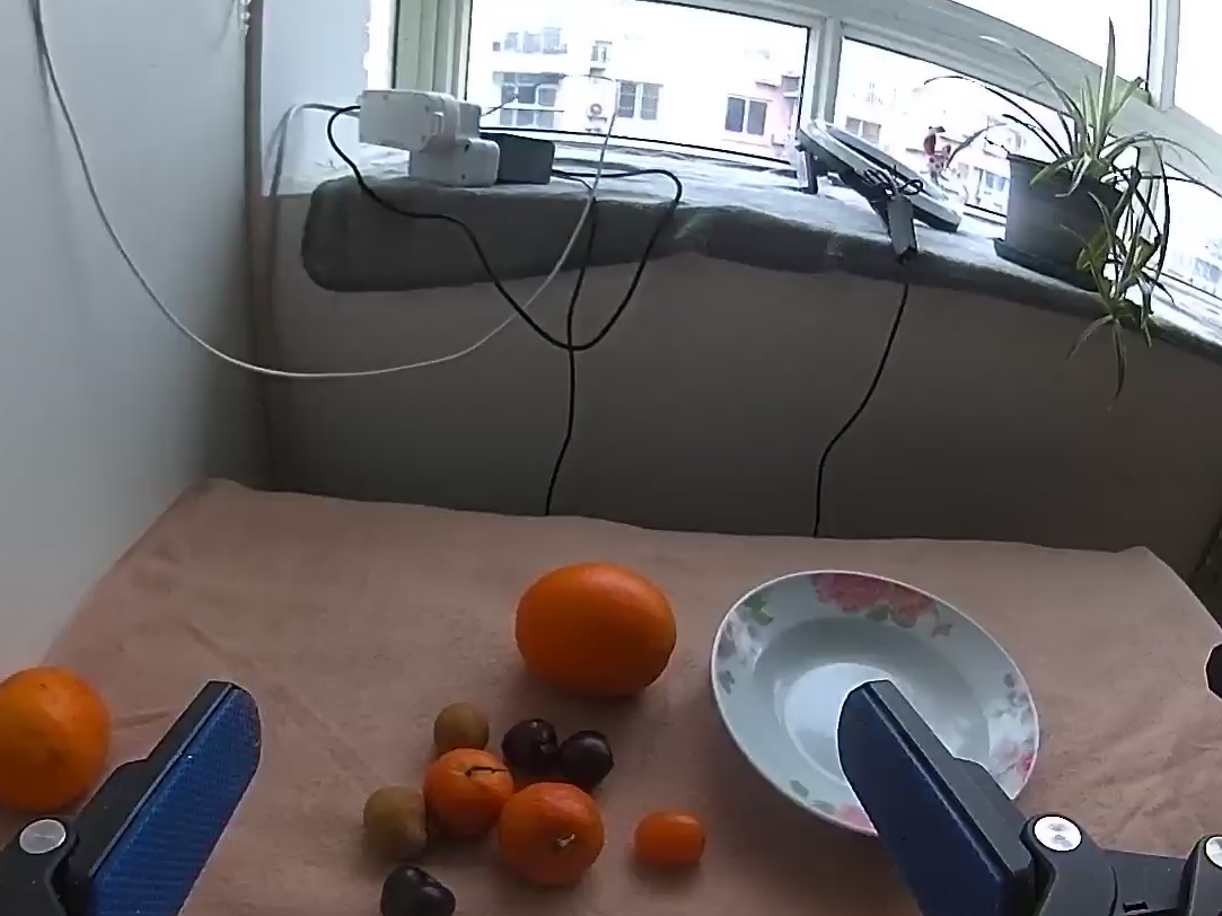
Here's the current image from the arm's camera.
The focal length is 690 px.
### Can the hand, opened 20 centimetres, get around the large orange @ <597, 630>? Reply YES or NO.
YES.

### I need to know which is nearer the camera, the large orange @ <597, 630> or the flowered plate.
Out of the large orange @ <597, 630> and the flowered plate, closest to the camera is the large orange.

